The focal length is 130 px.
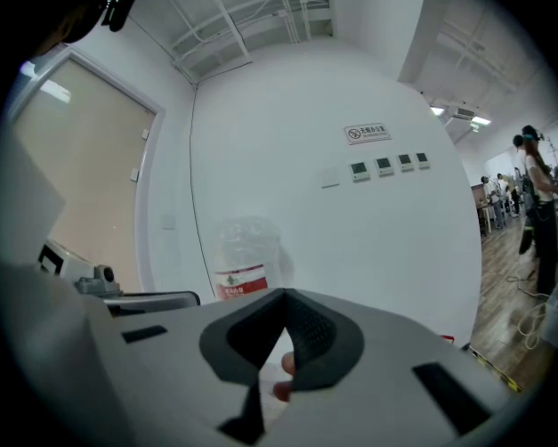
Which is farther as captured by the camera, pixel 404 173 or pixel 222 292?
pixel 404 173

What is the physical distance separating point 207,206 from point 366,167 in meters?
0.90

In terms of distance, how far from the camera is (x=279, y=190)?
0.65m

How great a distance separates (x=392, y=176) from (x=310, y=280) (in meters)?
0.64

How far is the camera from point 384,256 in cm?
50.1

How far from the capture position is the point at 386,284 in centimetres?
48.6

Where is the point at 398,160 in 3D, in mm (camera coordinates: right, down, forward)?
(597, -317, 497)

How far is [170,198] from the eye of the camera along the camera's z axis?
2.650 ft

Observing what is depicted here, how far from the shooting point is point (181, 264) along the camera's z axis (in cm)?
78.4

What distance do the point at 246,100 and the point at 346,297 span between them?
55.21 inches

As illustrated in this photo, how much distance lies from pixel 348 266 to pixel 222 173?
2.786 ft

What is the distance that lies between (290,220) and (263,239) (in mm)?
237

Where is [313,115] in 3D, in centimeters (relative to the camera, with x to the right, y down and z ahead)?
(19.6, -62.4, 63.3)

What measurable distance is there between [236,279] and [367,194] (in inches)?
25.05

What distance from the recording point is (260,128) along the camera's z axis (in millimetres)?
717

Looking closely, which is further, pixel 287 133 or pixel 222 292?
pixel 287 133

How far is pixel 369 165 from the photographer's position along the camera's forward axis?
0.54 metres

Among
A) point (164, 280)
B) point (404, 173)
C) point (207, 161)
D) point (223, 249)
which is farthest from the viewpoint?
point (207, 161)

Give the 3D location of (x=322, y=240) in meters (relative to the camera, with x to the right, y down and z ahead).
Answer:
(0.196, 0.079, 0.582)

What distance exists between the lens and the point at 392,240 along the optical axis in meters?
0.50

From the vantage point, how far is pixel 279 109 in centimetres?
69.4

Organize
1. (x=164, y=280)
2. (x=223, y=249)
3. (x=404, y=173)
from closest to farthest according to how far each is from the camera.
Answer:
1. (x=223, y=249)
2. (x=404, y=173)
3. (x=164, y=280)

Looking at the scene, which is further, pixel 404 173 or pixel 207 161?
pixel 207 161
